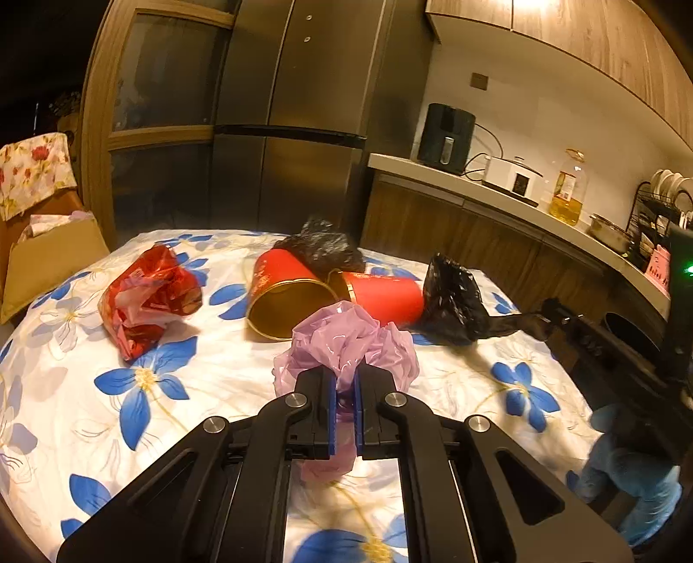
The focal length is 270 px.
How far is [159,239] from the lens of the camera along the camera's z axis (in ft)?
1.289

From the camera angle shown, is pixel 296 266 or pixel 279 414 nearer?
pixel 279 414

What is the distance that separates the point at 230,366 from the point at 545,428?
0.999ft

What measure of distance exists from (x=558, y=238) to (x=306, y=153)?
0.884m

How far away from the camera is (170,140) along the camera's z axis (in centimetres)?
82.9

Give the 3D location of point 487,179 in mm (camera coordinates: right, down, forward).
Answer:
(597, -436, 942)

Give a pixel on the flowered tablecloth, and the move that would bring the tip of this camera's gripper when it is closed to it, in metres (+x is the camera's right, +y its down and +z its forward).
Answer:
(217,390), offset (-0.095, 0.045, 0.042)

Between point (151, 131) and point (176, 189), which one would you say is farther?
point (176, 189)

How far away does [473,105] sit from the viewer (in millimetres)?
1020

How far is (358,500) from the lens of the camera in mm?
127

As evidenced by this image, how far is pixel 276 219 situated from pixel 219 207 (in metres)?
0.344

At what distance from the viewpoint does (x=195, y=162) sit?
1028 mm

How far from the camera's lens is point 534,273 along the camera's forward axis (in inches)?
29.12

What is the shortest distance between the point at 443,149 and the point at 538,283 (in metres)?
0.647

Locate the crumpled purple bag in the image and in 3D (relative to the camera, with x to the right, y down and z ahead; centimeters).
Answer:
(347,338), at (0.1, 2.4, 11.7)

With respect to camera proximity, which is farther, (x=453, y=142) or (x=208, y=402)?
(x=453, y=142)

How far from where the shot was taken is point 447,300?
10.15 inches

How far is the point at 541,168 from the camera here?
0.985 m

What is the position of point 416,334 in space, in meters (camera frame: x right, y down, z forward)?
(0.079, 0.055, 0.282)
